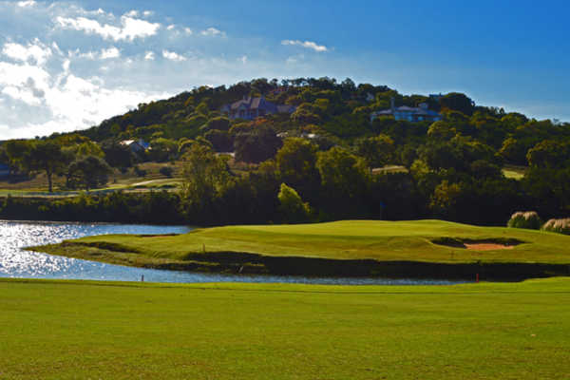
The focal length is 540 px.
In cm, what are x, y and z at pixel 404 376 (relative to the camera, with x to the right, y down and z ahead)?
(191, 299, 866)

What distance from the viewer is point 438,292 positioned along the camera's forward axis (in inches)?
918

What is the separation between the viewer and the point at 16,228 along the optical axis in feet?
245

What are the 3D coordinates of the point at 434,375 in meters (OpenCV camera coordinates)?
(2.41, 2.99, 8.72)

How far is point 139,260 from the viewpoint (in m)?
42.5

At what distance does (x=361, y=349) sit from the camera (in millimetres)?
10539

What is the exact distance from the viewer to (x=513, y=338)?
11477mm

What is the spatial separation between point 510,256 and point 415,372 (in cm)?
3487

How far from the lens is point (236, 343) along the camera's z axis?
1100 cm

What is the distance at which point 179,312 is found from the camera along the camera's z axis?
1584 cm

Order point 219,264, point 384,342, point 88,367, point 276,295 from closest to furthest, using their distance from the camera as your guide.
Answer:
point 88,367
point 384,342
point 276,295
point 219,264

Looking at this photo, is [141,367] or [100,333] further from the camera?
[100,333]

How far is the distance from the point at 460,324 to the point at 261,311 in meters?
5.75

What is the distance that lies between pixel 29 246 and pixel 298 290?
37.9 meters

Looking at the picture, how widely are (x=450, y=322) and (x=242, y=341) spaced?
225 inches

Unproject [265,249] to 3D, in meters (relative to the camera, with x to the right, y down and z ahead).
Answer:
(-1.54, 4.69, 42.69)

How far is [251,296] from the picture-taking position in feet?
66.9

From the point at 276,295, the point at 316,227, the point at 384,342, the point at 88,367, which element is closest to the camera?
the point at 88,367

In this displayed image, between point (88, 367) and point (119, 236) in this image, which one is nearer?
point (88, 367)

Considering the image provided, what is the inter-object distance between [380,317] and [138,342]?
684cm

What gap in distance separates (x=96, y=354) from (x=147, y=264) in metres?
32.5

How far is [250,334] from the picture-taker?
12008 mm
